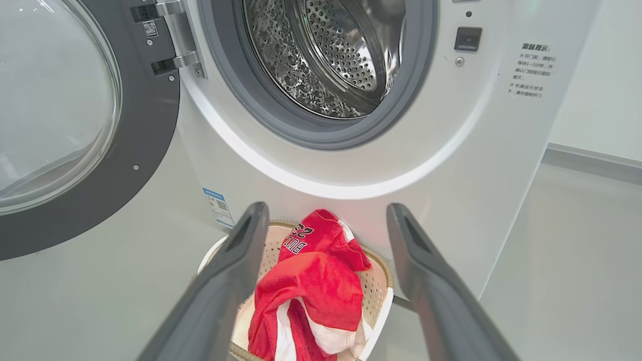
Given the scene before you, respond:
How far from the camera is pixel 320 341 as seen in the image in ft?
1.34

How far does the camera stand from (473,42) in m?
0.27

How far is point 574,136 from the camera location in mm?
772

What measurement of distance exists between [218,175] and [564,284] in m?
0.66

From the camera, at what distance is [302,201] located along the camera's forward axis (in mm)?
477

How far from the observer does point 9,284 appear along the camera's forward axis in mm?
647

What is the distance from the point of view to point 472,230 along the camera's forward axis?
366 millimetres

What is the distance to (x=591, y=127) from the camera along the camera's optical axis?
74.3 centimetres

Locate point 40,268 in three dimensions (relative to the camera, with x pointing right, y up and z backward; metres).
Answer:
(-0.655, -0.205, -0.672)

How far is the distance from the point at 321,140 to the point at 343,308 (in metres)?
0.24

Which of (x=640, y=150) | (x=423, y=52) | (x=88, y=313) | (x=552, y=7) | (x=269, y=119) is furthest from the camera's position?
(x=640, y=150)

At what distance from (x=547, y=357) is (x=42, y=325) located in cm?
88.3

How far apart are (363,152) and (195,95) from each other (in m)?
0.27

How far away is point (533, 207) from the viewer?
71.2 cm

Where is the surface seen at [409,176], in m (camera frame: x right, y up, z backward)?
(0.107, 0.004, -0.373)

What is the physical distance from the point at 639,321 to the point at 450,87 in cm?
55.1

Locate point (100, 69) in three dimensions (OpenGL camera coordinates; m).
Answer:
(-0.253, 0.127, -0.339)

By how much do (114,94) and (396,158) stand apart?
34.9 cm

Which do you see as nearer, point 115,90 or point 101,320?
point 115,90

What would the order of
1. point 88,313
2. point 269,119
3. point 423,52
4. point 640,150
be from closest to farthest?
point 423,52 → point 269,119 → point 88,313 → point 640,150

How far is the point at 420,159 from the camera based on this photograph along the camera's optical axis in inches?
14.17

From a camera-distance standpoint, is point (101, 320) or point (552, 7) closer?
point (552, 7)

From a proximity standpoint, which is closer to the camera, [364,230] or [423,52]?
[423,52]
